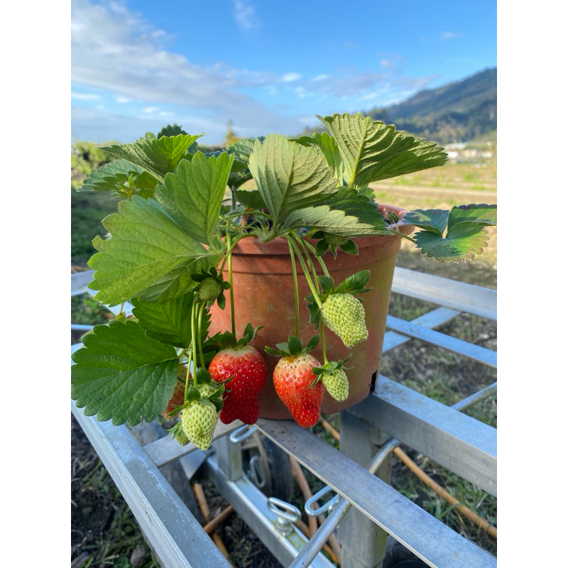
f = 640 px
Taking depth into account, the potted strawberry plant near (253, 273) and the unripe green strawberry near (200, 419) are 5 inches apart.
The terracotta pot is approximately 6 inches in width.
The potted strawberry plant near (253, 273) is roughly 13 inches across.
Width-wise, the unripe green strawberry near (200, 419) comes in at 1 inch.
